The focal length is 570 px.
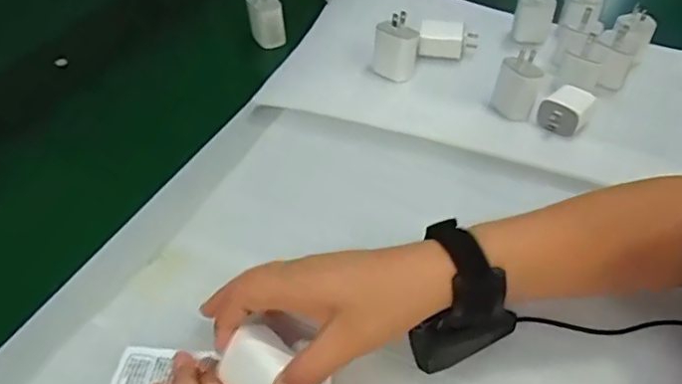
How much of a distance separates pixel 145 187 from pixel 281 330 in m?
0.575

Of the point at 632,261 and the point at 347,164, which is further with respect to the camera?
the point at 347,164

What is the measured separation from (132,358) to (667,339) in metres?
0.367

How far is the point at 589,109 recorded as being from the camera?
20.21 inches

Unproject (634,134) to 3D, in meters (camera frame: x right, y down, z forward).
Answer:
(0.277, -0.055, 0.501)

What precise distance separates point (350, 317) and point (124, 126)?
2.181 feet

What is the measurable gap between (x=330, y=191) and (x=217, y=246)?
101 millimetres

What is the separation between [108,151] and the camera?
2.837 ft

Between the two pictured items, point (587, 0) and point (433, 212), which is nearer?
point (433, 212)

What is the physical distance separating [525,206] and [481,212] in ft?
0.130

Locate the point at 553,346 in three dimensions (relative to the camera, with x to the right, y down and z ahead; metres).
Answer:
(0.150, 0.109, 0.378)

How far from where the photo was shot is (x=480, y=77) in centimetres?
61.5

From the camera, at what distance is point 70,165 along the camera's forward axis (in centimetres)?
82.2

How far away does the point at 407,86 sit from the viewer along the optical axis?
569 mm

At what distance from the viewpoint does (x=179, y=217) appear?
51.2 centimetres

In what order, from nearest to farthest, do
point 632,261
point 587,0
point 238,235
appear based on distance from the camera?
point 632,261, point 238,235, point 587,0

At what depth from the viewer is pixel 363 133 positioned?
518mm

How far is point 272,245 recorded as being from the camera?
465mm

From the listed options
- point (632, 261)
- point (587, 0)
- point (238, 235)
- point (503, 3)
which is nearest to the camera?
point (632, 261)

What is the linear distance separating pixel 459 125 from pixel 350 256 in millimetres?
225

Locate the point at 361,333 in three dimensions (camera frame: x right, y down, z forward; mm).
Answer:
(13, 80, 320)

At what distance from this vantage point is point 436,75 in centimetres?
60.7

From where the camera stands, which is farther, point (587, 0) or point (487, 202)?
point (587, 0)
